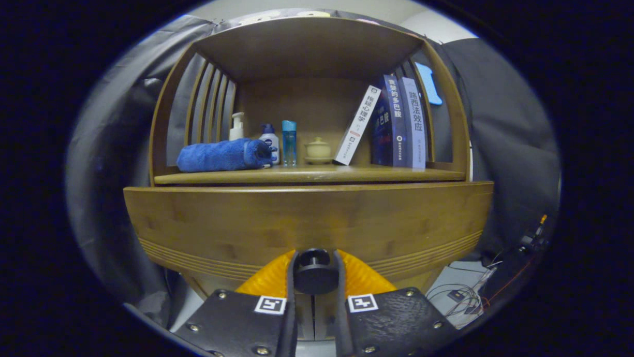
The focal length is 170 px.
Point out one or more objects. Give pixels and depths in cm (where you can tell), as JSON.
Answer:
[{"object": "clear blue bottle", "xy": [289, 143]}, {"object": "rolled blue towel", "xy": [221, 155], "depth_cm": 25.0}, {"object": "small pale lidded pot", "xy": [318, 150], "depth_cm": 45.1}, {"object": "white book", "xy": [357, 125], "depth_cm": 37.8}, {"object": "white pump bottle", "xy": [236, 127], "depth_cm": 44.4}]

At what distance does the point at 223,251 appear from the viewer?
15.1cm

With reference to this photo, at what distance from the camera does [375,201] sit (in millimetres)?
155

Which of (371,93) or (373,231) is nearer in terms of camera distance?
(373,231)

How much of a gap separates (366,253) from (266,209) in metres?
0.12

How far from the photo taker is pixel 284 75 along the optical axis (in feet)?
1.61

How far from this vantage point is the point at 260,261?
152 millimetres

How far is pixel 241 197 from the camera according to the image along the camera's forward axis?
0.15 metres

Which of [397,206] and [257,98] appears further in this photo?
[257,98]

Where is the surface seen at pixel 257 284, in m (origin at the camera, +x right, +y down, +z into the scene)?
(-0.039, 0.077, 0.084)

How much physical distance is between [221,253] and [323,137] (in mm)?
485

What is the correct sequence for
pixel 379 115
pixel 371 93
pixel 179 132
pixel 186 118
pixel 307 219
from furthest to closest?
pixel 179 132
pixel 379 115
pixel 371 93
pixel 186 118
pixel 307 219

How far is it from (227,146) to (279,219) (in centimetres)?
18.9

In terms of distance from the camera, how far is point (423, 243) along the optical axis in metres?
0.16

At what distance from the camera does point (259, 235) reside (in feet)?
0.49

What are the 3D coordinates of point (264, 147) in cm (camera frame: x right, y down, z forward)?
(-10.2, -7.0, 31.7)

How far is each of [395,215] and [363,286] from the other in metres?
0.10

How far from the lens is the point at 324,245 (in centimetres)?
15.4
